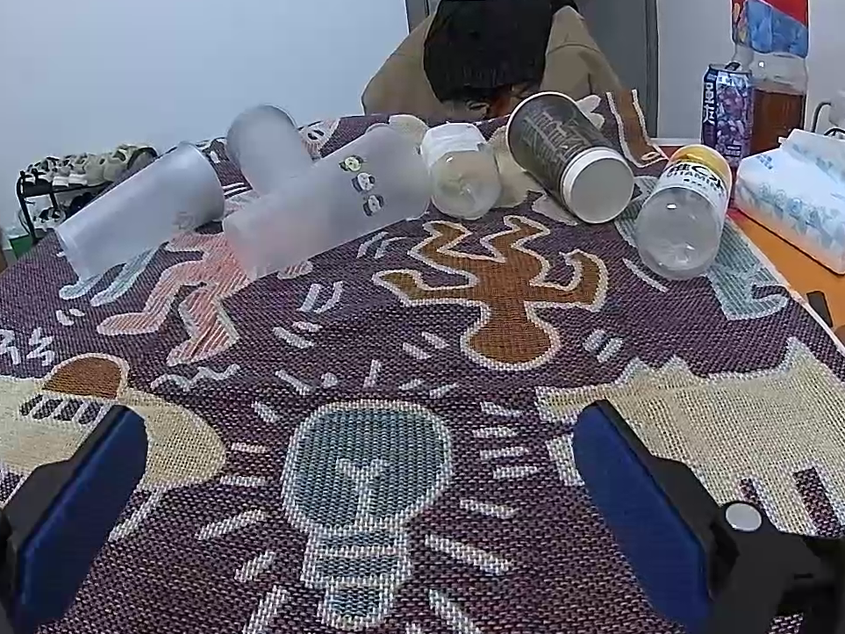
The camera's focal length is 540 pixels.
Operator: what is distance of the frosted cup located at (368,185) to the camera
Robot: about 41.1 cm
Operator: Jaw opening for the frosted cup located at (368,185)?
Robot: about 6.4 cm
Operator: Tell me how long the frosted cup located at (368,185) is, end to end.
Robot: about 16.3 cm
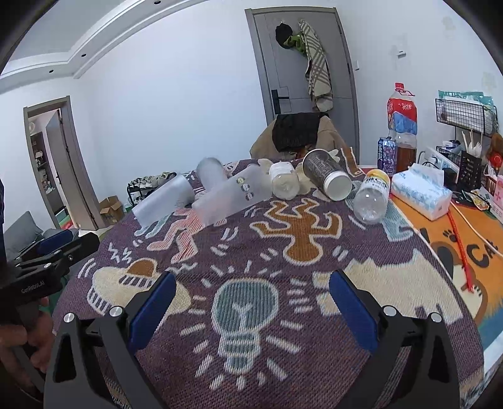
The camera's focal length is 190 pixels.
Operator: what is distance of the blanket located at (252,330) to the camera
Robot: about 18.1 cm
